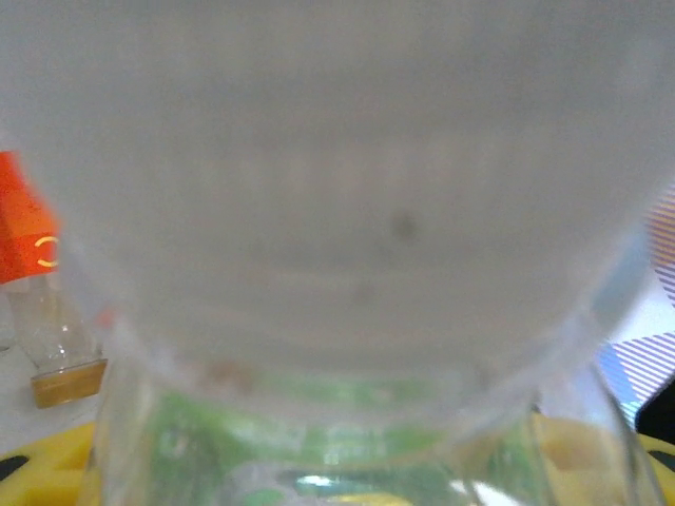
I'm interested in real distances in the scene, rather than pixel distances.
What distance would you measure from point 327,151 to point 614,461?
0.838 feet

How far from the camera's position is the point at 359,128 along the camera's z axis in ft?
0.932

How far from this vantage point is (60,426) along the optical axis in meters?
0.253

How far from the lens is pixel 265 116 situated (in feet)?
0.942

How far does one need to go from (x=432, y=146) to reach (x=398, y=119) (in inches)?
1.18

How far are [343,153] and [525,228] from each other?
14.4 cm

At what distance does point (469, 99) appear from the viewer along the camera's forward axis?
27.1cm

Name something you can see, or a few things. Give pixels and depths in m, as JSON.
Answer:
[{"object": "green-labelled bottle", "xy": [338, 211], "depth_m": 0.304}, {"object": "orange-labelled bottle", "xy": [26, 237], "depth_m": 0.233}]

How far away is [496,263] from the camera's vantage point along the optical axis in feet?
1.024

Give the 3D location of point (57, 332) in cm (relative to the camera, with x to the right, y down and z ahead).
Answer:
(-16.3, 4.6, 24.3)

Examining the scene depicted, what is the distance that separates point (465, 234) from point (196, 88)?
21.5cm

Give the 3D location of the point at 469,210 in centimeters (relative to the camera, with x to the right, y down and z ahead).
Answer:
(9.9, -3.2, 29.6)

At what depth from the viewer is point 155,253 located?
11.84 inches

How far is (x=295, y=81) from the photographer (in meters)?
0.277

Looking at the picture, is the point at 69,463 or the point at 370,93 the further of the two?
the point at 370,93

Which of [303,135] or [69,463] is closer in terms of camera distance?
[69,463]

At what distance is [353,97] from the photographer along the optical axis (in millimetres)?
277

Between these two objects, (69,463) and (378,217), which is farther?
(378,217)
